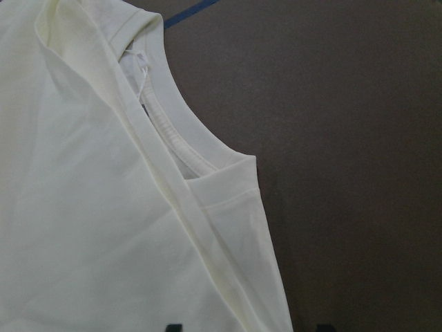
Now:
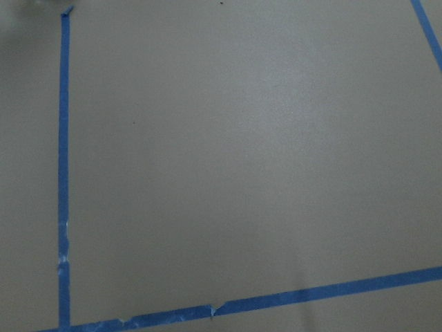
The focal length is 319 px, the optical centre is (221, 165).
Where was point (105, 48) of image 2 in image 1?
out of view
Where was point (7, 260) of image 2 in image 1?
out of view
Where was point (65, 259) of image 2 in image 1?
out of view
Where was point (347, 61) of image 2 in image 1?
out of view
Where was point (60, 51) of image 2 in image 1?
out of view
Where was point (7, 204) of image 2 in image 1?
out of view
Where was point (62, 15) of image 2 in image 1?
out of view
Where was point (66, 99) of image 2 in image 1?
out of view
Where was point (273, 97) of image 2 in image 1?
out of view
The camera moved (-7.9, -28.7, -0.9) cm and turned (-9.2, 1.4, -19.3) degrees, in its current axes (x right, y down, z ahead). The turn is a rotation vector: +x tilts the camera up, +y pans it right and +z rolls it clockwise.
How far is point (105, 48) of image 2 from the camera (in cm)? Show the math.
Match in image 1: out of view, so can't triangulate
Depth ≈ 36.3 cm
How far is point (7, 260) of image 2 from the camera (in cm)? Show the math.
Match in image 1: out of view, so can't triangulate
Depth ≈ 29.0 cm
